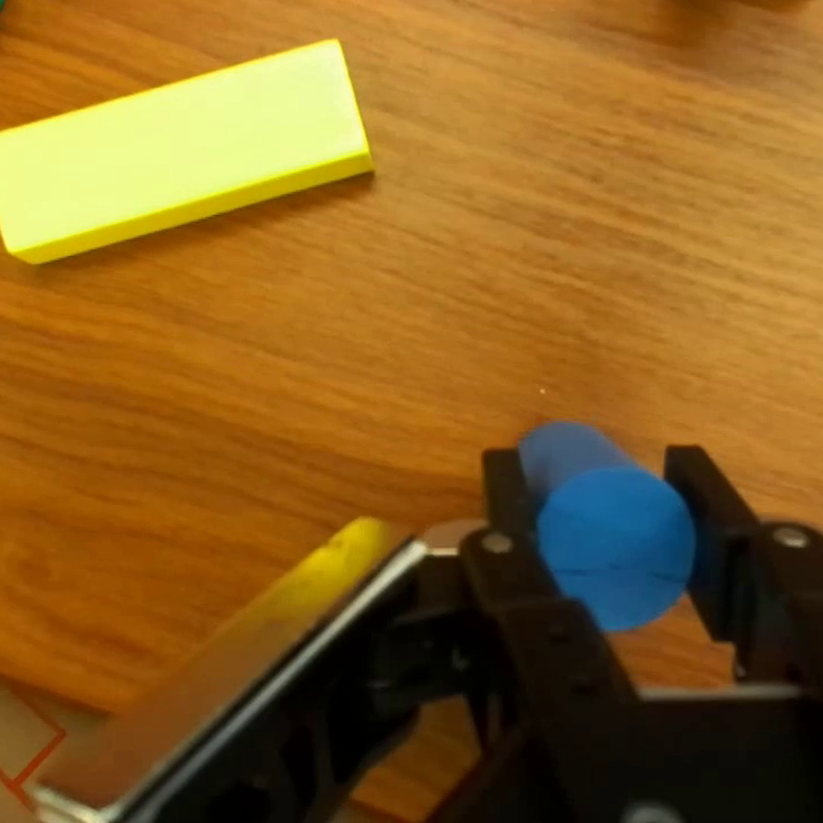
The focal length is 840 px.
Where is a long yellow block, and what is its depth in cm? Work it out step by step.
Pixel: (241, 135)
Opposite edges: (156, 89), (193, 220)
Span in the image = sqrt((193 - 156)^2 + (220 - 89)^2) = 136 px
Physical span ≈ 3.2 cm
Depth = focal length * physical span / span in the image = 840 * 3.2 / 136 = 19.8 cm
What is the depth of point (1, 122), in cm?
22.8
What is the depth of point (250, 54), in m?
0.226
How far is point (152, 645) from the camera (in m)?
0.223
